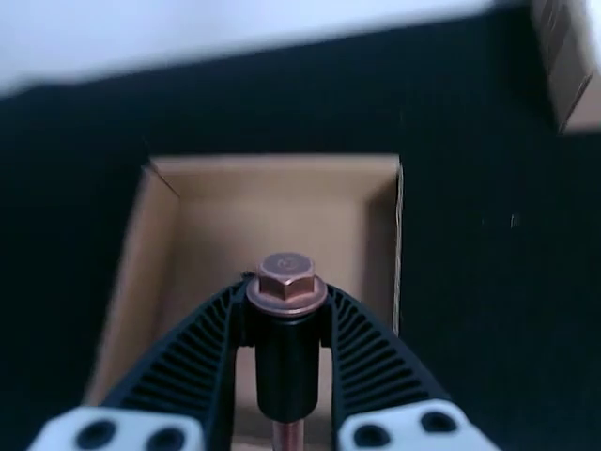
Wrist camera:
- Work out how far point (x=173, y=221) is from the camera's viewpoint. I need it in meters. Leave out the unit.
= 0.299
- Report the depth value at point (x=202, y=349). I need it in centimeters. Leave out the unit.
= 9.8
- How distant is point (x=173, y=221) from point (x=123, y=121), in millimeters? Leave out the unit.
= 109
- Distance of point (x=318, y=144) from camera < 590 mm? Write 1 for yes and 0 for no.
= 1
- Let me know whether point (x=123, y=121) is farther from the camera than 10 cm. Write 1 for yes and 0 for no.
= 1
